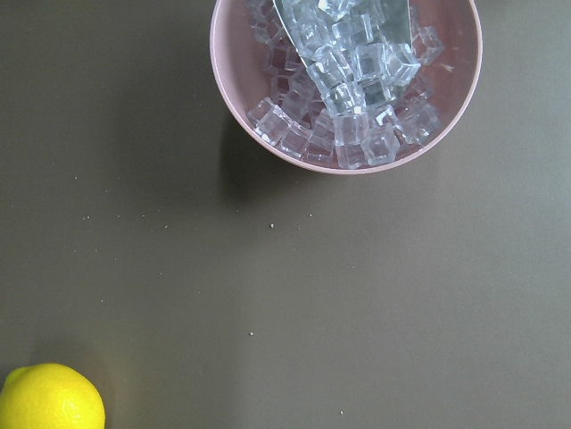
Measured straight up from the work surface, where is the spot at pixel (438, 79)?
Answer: It's 4.9 cm up.
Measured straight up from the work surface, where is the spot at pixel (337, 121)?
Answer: It's 7.8 cm up.
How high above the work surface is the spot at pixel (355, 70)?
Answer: Its height is 9.1 cm.
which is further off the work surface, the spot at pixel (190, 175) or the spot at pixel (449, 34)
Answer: It's the spot at pixel (449, 34).
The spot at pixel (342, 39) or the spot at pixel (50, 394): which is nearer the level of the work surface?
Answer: The spot at pixel (50, 394) is lower.
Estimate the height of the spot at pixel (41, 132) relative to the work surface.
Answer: Its height is 0.0 cm.
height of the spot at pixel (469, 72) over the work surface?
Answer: Its height is 8.9 cm.
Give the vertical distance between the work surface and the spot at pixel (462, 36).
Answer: It's 8.0 cm up.
